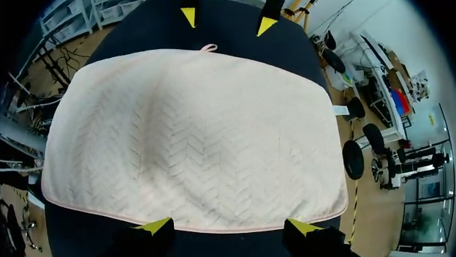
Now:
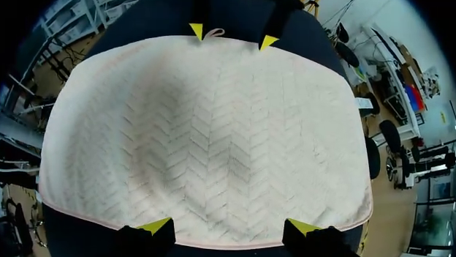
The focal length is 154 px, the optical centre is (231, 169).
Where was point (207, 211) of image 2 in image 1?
[202, 201]
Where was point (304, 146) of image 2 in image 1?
[282, 149]
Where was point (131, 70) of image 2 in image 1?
[135, 79]
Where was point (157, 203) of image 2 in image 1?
[161, 195]
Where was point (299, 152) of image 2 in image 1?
[278, 154]
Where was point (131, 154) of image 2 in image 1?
[139, 154]
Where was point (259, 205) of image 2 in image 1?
[244, 197]
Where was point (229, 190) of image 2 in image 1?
[220, 184]
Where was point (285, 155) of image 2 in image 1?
[265, 157]
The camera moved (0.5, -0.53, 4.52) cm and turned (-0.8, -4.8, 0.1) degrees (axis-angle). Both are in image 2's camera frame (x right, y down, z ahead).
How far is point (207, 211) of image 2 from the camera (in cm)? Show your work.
Same point in image 1: (202, 201)
Lens distortion: small
Without the rotation = (202, 201) rotated by (0.8, 4.8, -0.1) degrees = (215, 198)
Shift in y = 198 - 211 = -13 px
Pixels from centre = 198 - 169 = 29 px
Depth = (focal length · move down - pixels from centre · move ahead) / shift = (154 · (-0.53) - 29 · 4.52) / (-13) = (-81.62 - 131.08) / (-13) = -212.7 / (-13) = 16.4 cm
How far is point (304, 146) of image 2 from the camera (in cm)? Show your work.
Same point in image 1: (282, 149)
Lens distortion: too large to triangulate
Estimated depth ≈ 20.3 cm
